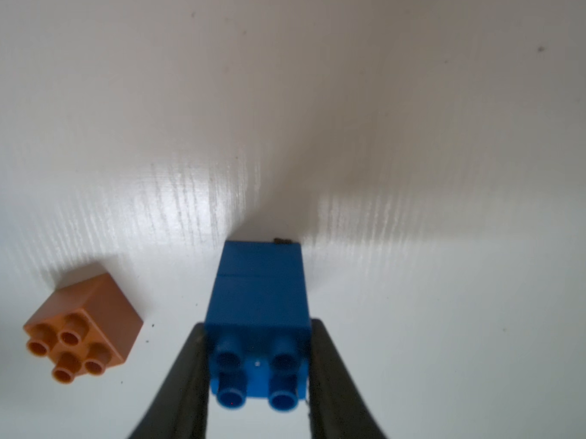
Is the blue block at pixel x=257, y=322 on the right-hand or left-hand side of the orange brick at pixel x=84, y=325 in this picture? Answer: right
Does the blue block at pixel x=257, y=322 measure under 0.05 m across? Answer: Yes.
